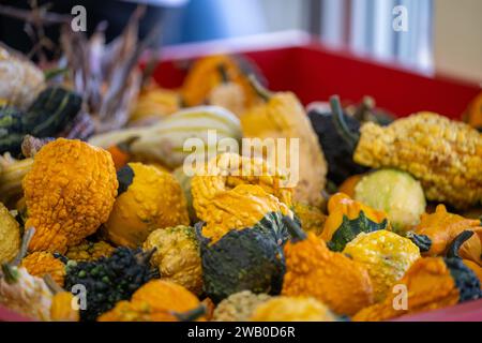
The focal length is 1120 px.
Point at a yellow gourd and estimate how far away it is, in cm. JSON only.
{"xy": [145, 205], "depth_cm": 107.4}
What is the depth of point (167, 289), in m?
0.926
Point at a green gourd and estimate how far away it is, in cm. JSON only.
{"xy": [244, 259], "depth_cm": 94.9}
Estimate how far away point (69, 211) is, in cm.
102.9
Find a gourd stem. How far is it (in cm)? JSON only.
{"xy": [343, 123], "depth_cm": 121.9}
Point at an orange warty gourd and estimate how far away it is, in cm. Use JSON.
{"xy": [68, 193], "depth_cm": 102.1}
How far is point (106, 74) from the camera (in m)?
1.579
